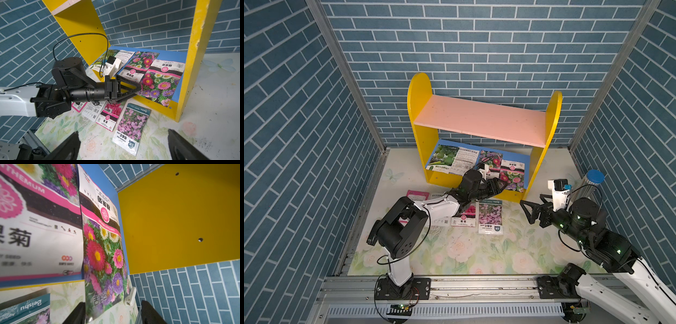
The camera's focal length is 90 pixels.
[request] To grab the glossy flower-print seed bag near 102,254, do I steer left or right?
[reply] left
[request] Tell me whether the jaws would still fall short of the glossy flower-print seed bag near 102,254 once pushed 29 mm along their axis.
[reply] yes
